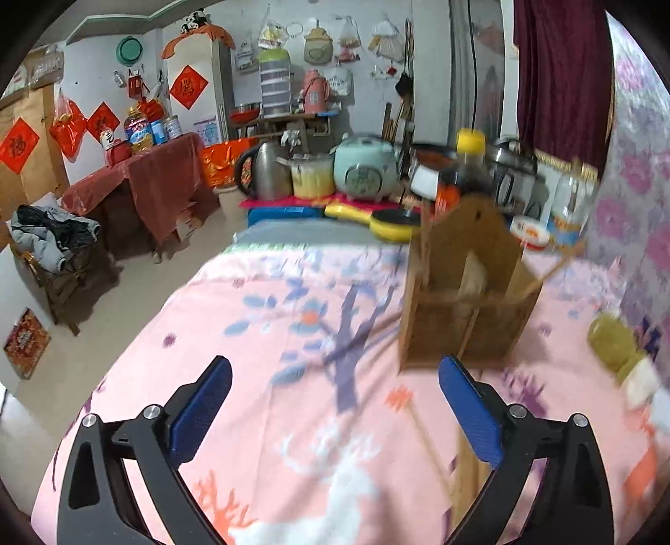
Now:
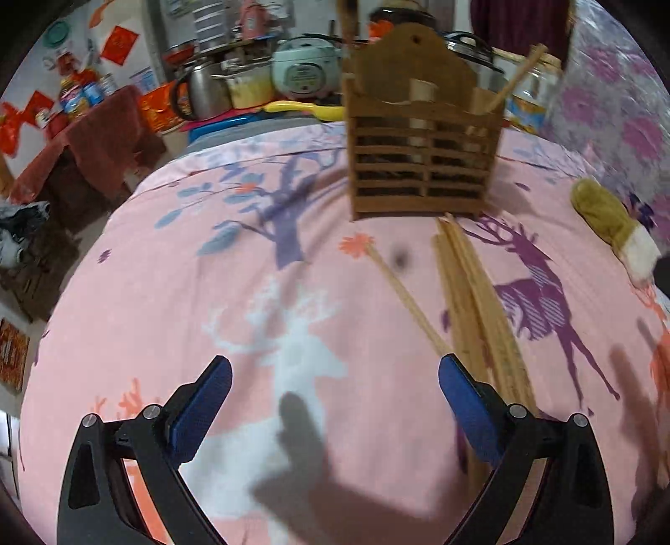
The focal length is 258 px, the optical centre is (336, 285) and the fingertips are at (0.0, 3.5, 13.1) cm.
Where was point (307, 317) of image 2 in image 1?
[356, 454]
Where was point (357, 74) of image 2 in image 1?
[424, 266]
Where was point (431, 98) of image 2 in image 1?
[479, 284]
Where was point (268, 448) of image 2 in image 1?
[319, 535]
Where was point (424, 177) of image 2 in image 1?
[462, 346]
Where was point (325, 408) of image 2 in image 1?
[361, 514]
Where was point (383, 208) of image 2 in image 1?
[425, 363]
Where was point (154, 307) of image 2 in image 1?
[229, 417]
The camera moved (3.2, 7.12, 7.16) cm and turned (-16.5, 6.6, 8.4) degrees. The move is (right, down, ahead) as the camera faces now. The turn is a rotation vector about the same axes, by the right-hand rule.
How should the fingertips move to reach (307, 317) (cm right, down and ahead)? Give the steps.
Match in image 1: (356, 454)
Lens distortion: too large to triangulate
Depth by eye ~ 17.6 cm
Right of the camera = (x - centre x) * depth / focal length = (307 - 336) * 17.6 / 258 = -2.0 cm
Down from the camera = (y - centre y) * depth / focal length = (317 - 285) * 17.6 / 258 = 2.2 cm
Offset = (right, down, depth) - fingertips = (-2.0, 2.2, 17.6) - (0.0, 3.5, 13.1) = (-2.0, -1.3, 4.5) cm
If I closed now, would that point be between the fingertips? no
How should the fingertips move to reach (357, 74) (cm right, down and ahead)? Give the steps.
Match in image 1: (424, 266)
Lens distortion: too large to triangulate
Depth by eye ~ 14.5 cm
Right of the camera ~ 1.6 cm
Down from the camera ~ -15.8 cm
Offset = (right, down, depth) - fingertips = (1.6, -15.8, 14.5) - (0.0, 3.5, 13.1) = (1.6, -19.3, 1.4) cm
If I closed now, would that point be between the fingertips? no
